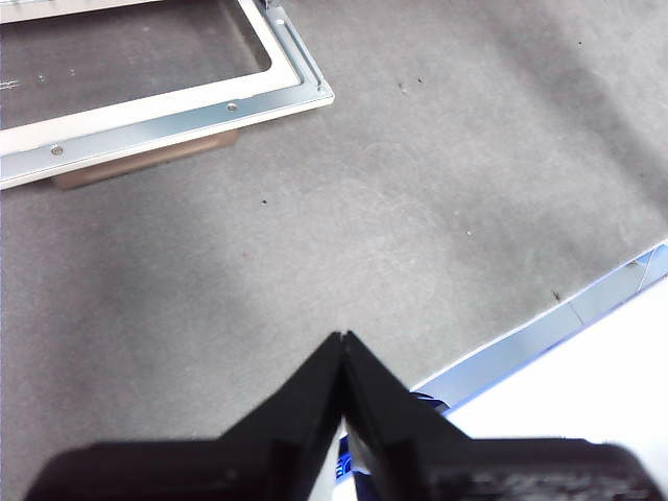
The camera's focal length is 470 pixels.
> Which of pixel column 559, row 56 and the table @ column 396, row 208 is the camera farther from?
Farther: pixel column 559, row 56
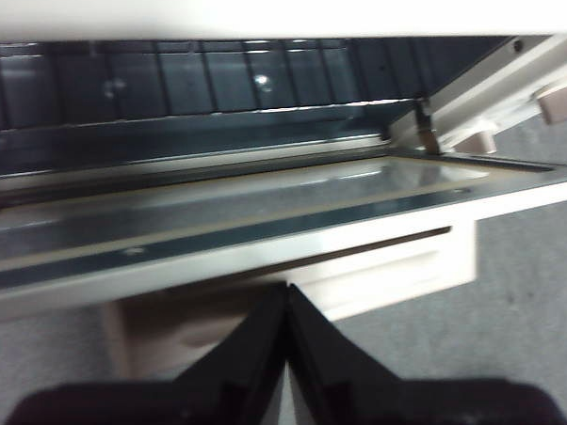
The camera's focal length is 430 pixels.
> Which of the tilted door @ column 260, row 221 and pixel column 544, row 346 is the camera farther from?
Farther: pixel column 544, row 346
